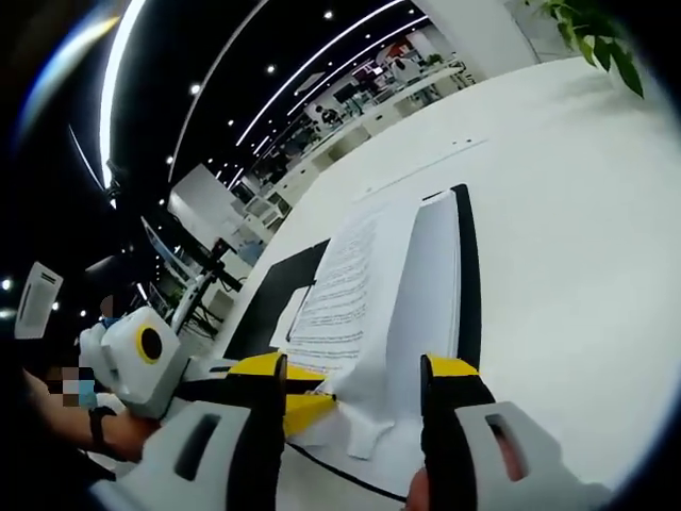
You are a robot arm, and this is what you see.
pixel (409,159) distance to camera: 43.2cm
pixel (252,374) vs pixel (382,423) farther: pixel (382,423)
pixel (185,115) distance to camera: 220.9cm
pixel (331,182) depth: 76.4cm
depth at pixel (335,331): 21.9cm
